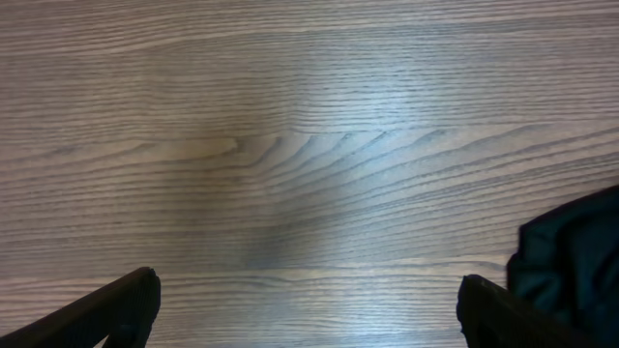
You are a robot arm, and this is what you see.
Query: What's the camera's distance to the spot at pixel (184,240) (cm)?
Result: Around 28.9 centimetres.
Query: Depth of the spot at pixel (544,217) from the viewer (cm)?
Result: About 29.0 centimetres from the camera.
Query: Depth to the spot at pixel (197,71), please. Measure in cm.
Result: Depth: 27.5 centimetres.
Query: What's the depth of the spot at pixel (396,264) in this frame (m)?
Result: It's about 0.294 metres away.
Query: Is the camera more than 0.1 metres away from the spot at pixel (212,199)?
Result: Yes
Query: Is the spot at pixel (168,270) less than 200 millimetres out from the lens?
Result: No
